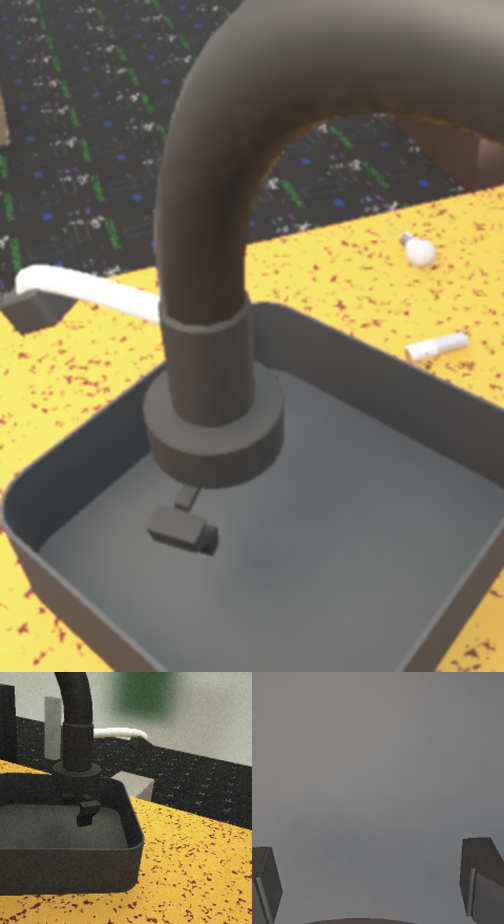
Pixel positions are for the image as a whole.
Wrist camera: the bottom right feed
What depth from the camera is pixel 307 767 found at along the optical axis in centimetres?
17.1

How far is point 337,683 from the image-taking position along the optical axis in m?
0.151

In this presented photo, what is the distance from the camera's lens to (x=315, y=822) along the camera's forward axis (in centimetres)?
18.7

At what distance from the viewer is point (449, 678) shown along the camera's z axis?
148 mm

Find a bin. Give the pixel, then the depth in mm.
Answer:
[372, 752], 167 mm

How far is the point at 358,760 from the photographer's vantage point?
169 mm

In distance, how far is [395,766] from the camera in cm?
17.0

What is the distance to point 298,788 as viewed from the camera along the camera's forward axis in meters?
0.177
